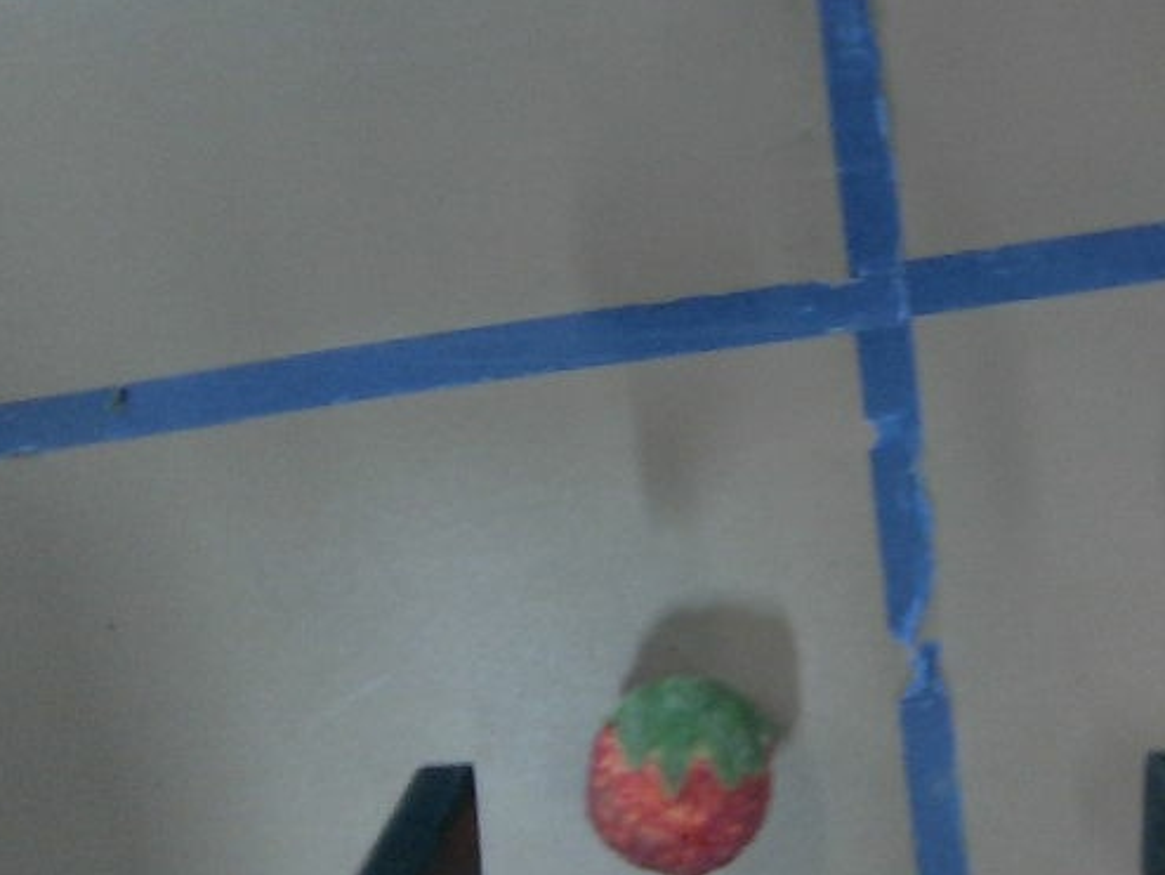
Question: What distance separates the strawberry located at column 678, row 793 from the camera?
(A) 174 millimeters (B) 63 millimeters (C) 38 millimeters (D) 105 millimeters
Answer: A

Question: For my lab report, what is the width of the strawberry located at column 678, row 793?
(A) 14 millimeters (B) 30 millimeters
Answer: B

